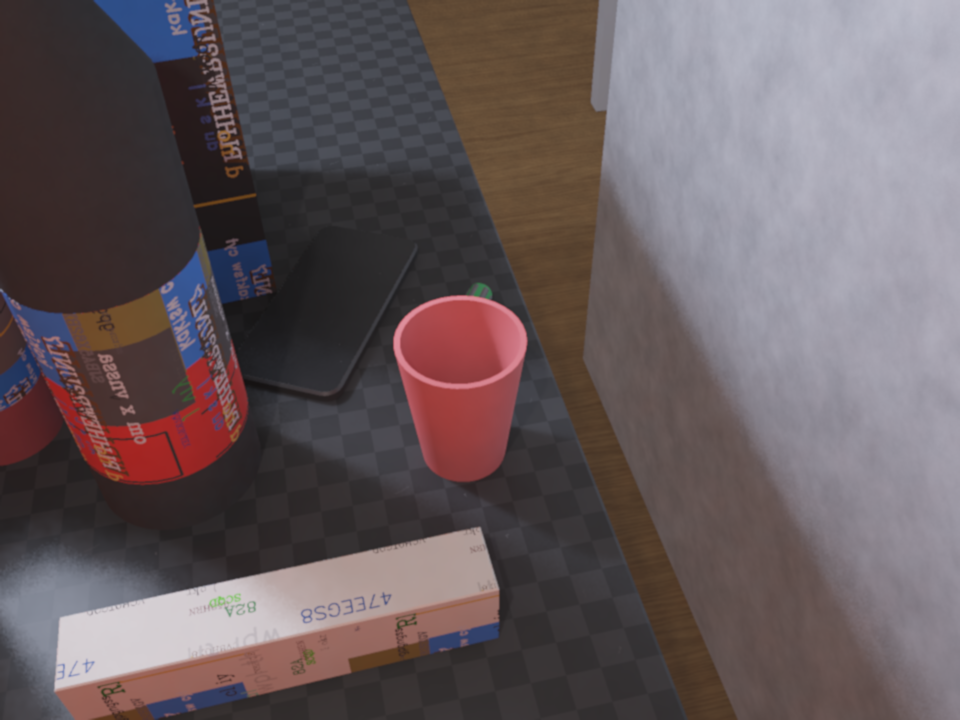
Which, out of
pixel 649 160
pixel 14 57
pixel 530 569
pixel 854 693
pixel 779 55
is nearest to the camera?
pixel 14 57

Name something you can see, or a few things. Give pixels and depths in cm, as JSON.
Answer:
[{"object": "box", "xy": [277, 629], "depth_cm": 40.3}]

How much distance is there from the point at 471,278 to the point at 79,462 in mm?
271

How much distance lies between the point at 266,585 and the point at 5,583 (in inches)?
6.08

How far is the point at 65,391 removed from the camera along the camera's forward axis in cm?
42.3

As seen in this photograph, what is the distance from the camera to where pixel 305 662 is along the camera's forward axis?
41.9 cm

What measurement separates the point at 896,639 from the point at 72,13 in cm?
79.3

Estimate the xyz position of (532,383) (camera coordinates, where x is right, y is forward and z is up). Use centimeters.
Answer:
(3.2, 56.5, -1.4)

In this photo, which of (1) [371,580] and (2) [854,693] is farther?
(2) [854,693]

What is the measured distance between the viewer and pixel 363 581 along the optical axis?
0.42 m

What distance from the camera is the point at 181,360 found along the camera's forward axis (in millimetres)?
423

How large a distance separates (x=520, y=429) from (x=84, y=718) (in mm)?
264

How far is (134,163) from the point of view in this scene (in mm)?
356

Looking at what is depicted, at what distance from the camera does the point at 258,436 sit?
53.8cm

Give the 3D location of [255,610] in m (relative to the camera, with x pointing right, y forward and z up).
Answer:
(-0.099, 0.409, -0.110)

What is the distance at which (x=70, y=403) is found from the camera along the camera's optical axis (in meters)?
0.43

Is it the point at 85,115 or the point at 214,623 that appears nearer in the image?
the point at 85,115

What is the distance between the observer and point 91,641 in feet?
1.31
